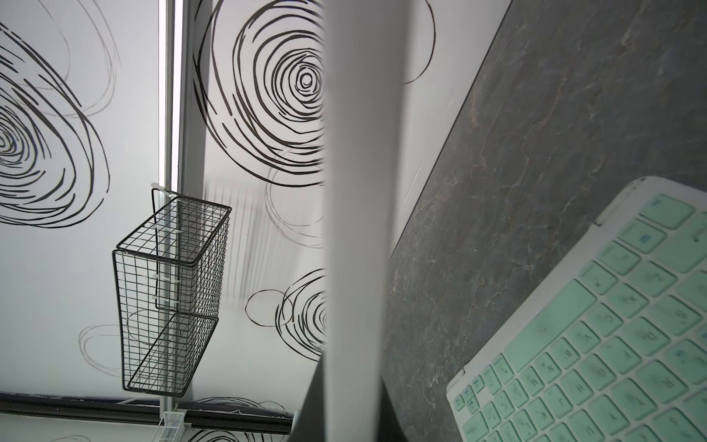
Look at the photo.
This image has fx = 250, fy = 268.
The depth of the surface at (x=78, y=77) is 35 cm.
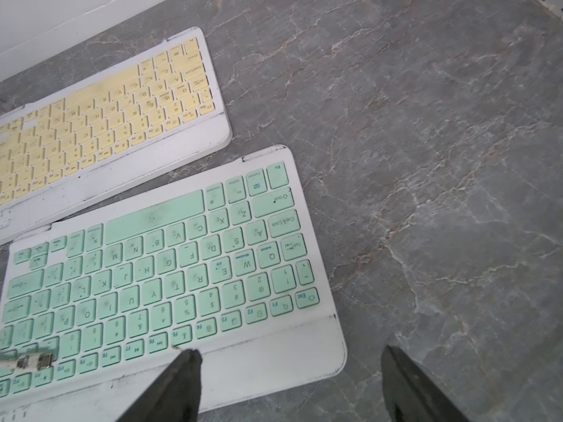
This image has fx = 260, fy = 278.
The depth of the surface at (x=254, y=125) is 22 cm.
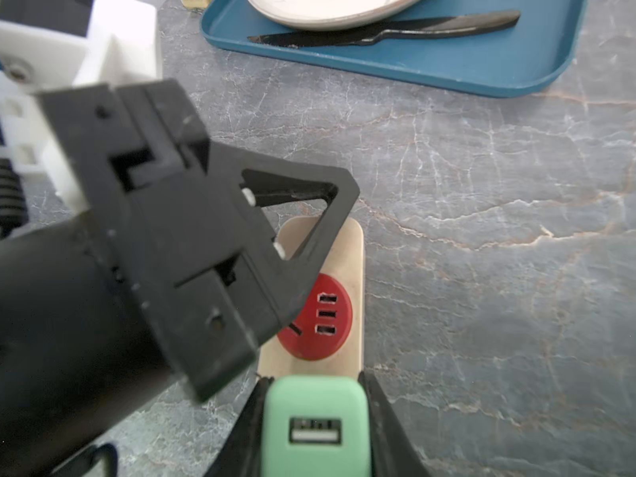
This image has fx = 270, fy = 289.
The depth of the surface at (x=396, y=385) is 13 cm.
